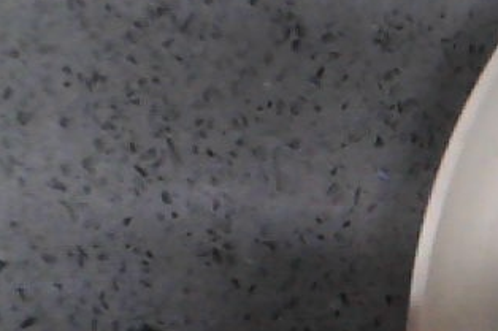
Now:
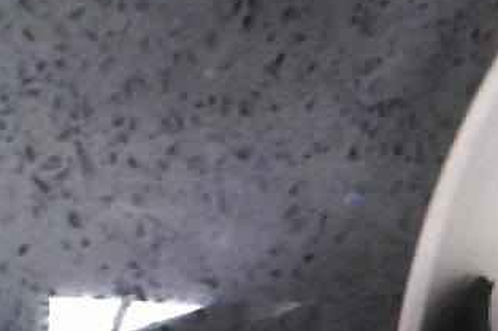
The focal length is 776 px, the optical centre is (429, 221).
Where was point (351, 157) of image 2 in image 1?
[377, 145]
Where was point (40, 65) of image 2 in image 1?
[141, 82]
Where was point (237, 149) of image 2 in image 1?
[289, 141]
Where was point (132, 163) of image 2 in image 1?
[209, 153]
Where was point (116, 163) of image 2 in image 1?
[197, 153]
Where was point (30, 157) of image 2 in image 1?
[133, 150]
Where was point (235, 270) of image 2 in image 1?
[289, 234]
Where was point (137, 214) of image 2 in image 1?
[213, 192]
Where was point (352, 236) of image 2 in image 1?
[380, 206]
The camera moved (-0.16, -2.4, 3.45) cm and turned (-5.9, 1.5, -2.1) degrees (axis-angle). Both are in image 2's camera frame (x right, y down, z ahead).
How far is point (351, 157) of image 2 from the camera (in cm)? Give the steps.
Same point in image 1: (377, 145)
Lens distortion: small
Without the rotation = (377, 145) rotated by (5.9, -1.5, 2.1) degrees = (360, 61)
Disparity in y = 61 - 157 = -96 px
Pixels from centre = 61 - 221 = -160 px
Depth = (focal length · move down - pixels from centre · move ahead) / disparity = (776 · (-2.4) - (-160) · 3.45) / (-96) = (-1862.4 - (-552)) / (-96) = -1310.4 / (-96) = 13.7 cm
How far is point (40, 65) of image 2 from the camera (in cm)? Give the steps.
Same point in image 1: (141, 82)
Lens distortion: small
Without the rotation = (141, 82) rotated by (5.9, -1.5, 2.1) degrees = (117, -16)
Disparity in y = -16 - 65 = -81 px
Pixels from centre = -16 - 221 = -237 px
Depth = (focal length · move down - pixels from centre · move ahead) / disparity = (776 · (-2.4) - (-237) · 3.45) / (-81) = (-1862.4 - (-817.65)) / (-81) = -1044.75 / (-81) = 12.9 cm
